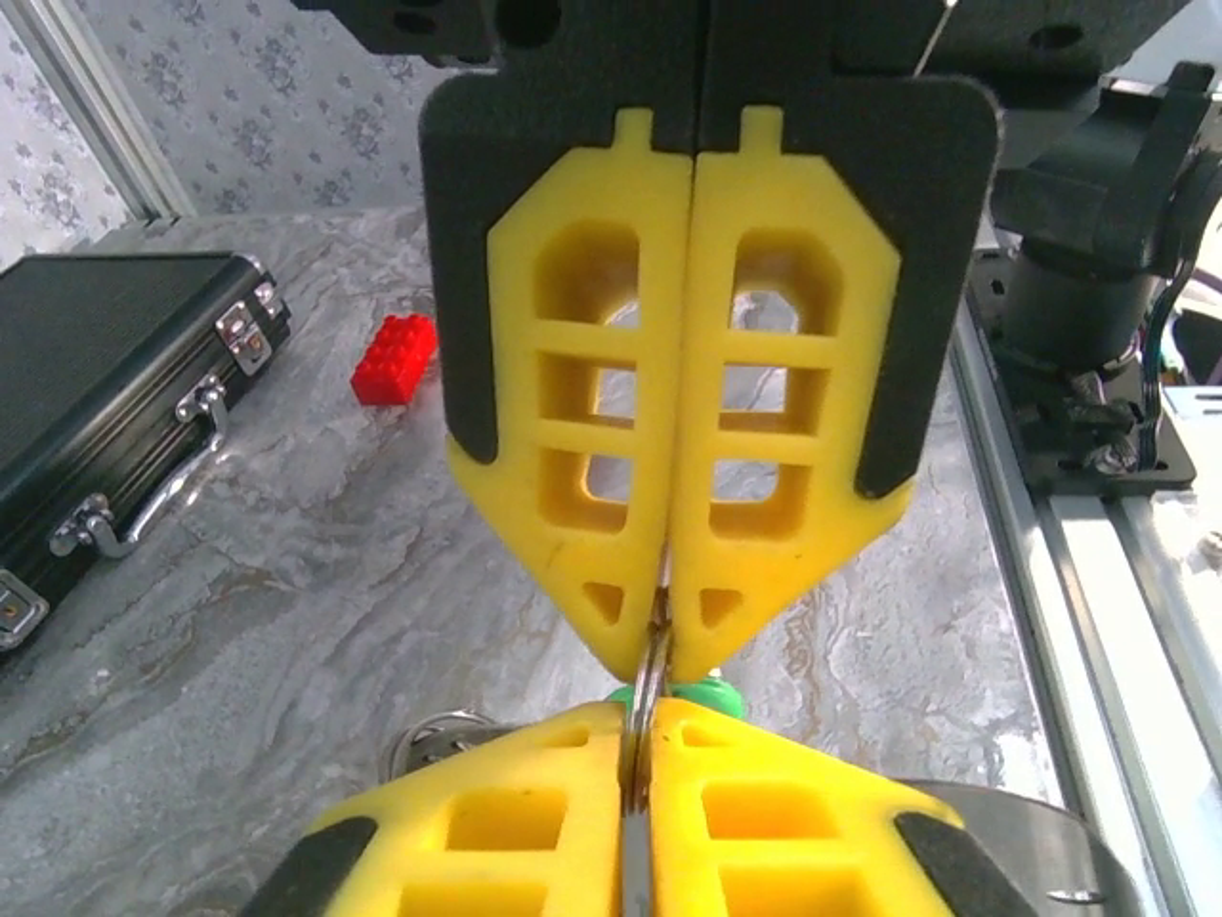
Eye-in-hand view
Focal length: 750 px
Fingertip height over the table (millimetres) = 187
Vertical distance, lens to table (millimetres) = 277
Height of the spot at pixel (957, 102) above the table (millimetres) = 250
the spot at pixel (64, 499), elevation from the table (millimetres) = 47
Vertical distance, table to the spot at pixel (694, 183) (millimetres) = 246
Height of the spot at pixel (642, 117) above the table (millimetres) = 251
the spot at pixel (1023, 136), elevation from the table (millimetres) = 227
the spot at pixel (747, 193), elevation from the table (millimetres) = 245
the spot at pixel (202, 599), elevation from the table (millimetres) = 0
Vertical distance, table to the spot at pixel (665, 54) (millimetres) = 256
